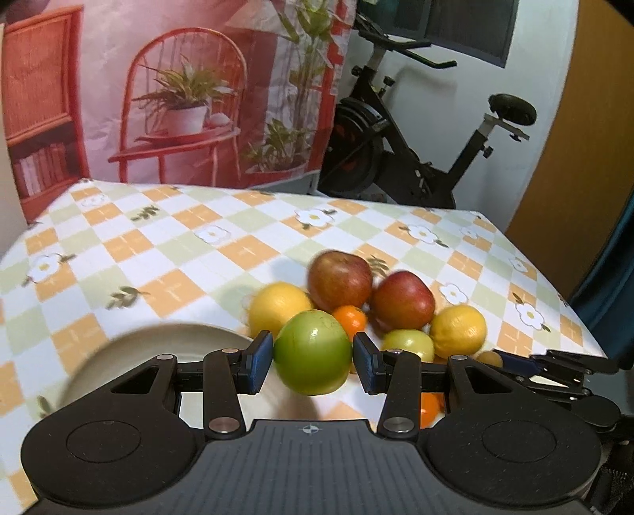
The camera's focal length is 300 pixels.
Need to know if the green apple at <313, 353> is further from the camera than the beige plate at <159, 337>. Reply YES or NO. NO.
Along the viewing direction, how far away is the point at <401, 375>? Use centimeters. Somewhere near 8.6 cm.
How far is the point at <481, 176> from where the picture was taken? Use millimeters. Looks like 1218 mm.
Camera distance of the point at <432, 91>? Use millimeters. About 1195 mm from the camera.
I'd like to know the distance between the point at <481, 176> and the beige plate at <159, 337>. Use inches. Around 57.8 in, point to point.
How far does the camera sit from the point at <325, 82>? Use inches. The point at <325, 82> sits about 41.9 in away.
